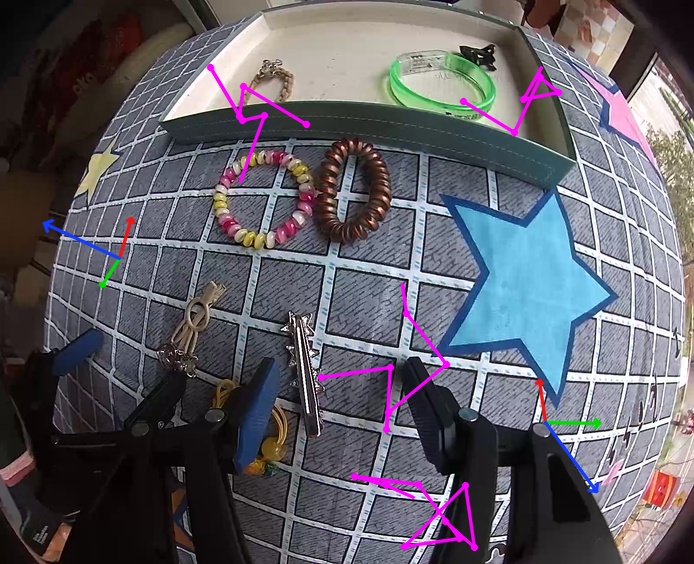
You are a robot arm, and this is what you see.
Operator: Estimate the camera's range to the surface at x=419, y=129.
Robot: 4.7 inches.
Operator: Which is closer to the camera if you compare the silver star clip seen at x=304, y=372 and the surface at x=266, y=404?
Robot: The surface at x=266, y=404.
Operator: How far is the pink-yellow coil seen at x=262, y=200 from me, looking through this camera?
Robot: 5.9 inches.
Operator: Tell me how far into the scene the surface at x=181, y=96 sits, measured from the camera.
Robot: 5.9 inches.
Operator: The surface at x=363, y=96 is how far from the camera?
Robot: 5.8 inches.
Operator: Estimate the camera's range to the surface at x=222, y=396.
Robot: 5.2 inches.
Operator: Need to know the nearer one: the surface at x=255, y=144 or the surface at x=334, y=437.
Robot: The surface at x=334, y=437.
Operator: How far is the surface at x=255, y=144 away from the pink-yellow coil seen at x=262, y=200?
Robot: 2.0 inches.
